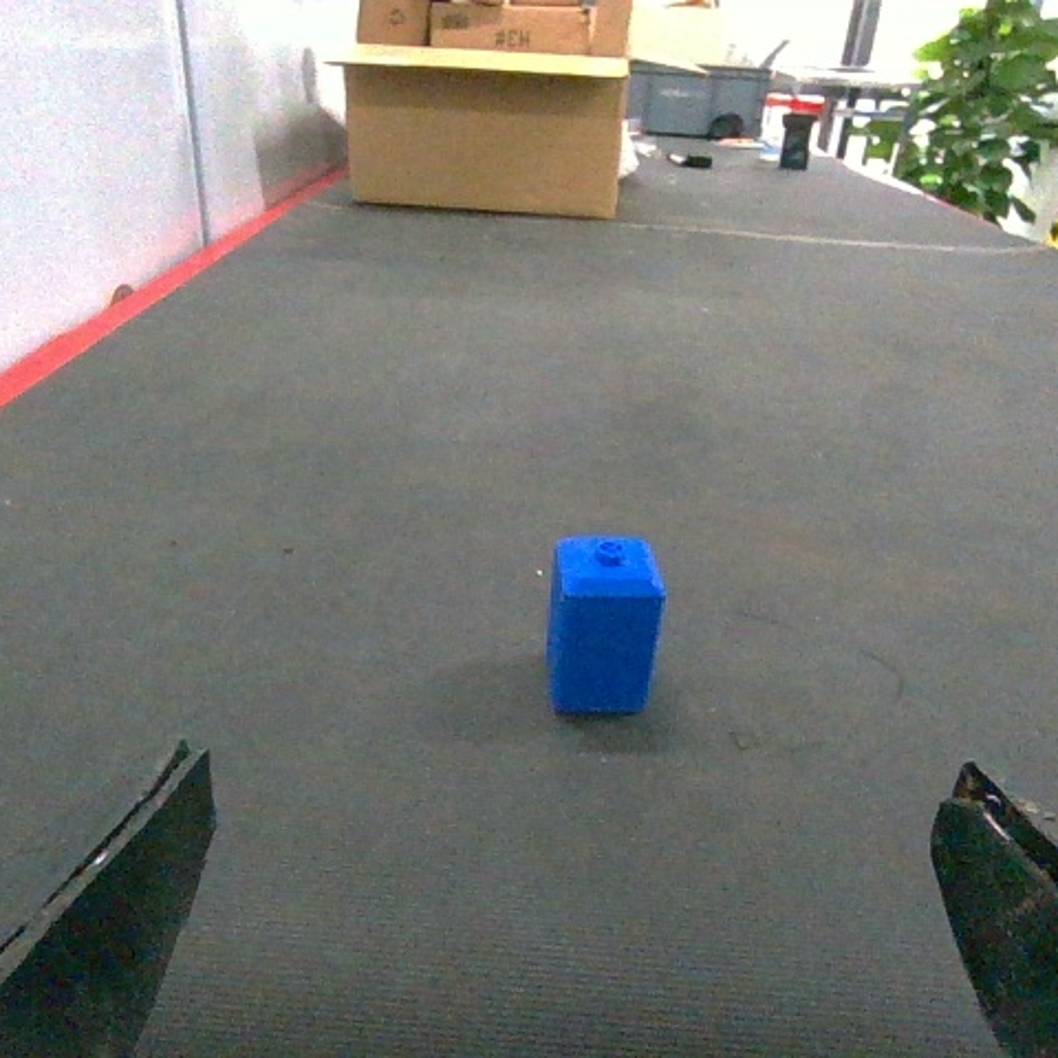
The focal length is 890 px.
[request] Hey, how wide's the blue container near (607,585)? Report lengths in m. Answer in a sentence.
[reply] I'd put it at 0.049 metres.
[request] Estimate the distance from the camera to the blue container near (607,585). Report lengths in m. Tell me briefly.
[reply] Estimated at 0.391 metres.
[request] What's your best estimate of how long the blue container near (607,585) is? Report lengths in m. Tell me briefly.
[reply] Approximately 0.083 metres.
